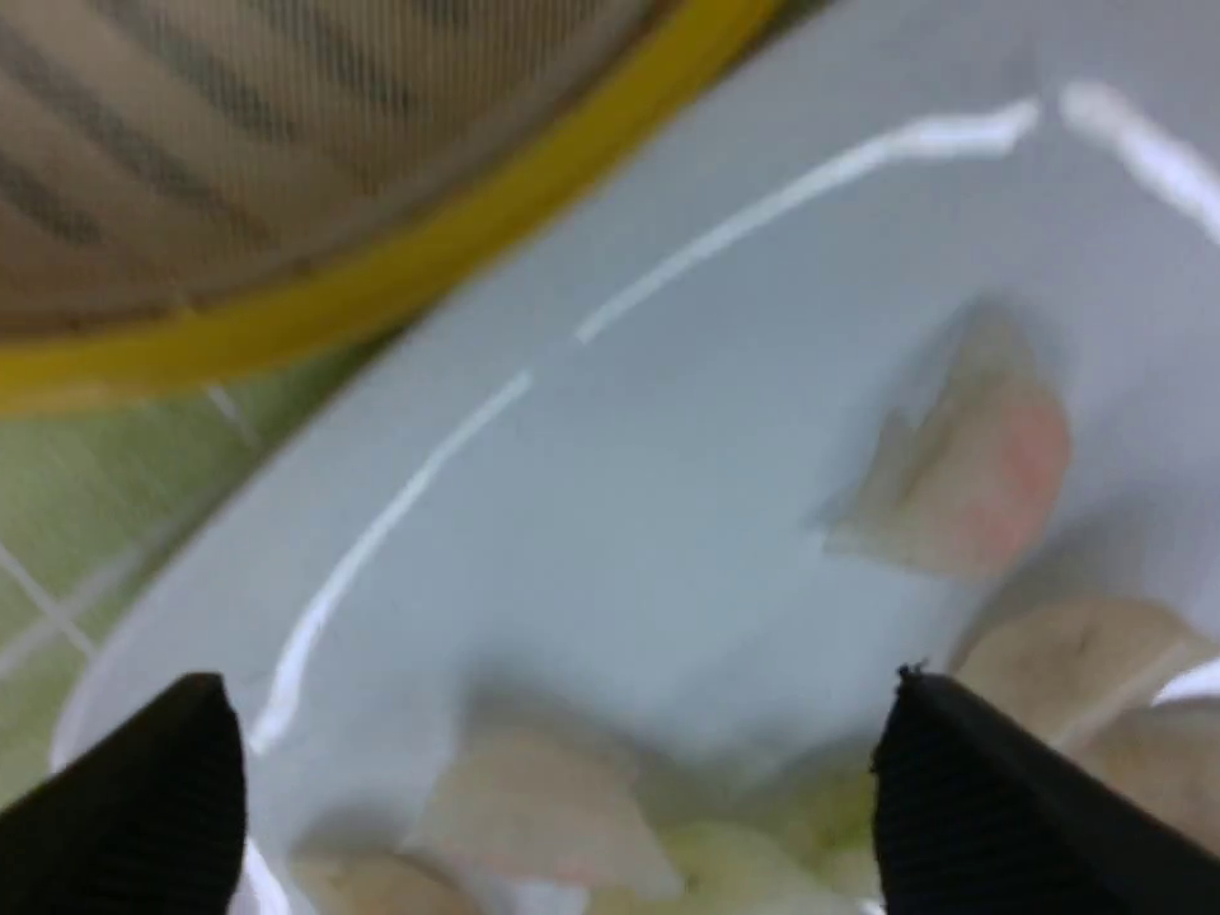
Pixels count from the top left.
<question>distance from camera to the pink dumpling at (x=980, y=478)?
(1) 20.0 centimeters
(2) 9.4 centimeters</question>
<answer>(1)</answer>
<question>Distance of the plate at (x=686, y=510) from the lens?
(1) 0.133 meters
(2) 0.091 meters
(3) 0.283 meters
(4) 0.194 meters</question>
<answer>(4)</answer>
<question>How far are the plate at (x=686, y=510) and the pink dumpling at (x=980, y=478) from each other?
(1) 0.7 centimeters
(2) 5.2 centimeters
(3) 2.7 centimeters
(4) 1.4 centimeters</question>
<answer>(2)</answer>
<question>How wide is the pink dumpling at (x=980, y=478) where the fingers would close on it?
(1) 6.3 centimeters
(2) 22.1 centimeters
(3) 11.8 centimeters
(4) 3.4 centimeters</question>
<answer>(4)</answer>
